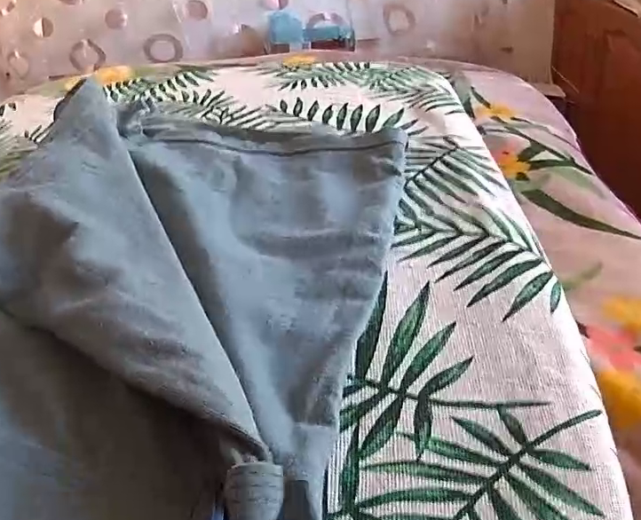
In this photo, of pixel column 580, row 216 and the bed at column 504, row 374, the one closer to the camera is the bed at column 504, row 374.
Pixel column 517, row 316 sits 23.1 centimeters from the camera.
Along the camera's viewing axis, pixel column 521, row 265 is 26.1 centimeters out.
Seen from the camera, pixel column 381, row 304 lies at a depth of 23.4 centimeters.
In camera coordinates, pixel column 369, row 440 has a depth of 17.8 centimeters.
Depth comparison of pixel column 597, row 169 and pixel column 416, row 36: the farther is pixel column 416, row 36.
